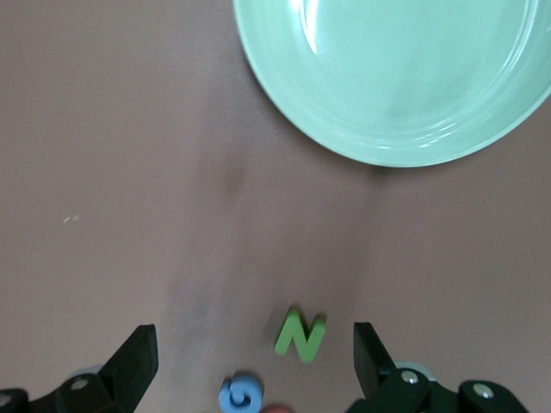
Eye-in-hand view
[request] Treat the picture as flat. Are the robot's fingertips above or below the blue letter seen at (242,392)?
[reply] above
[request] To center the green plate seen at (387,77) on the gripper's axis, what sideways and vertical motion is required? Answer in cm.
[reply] 8.1 cm right, 13.6 cm up
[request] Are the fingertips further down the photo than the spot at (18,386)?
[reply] no
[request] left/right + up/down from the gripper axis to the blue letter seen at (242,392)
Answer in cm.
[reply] 1.5 cm left, 8.8 cm down
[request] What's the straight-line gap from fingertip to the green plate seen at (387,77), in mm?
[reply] ~169 mm
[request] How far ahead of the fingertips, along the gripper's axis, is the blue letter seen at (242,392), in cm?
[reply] ~7.5 cm
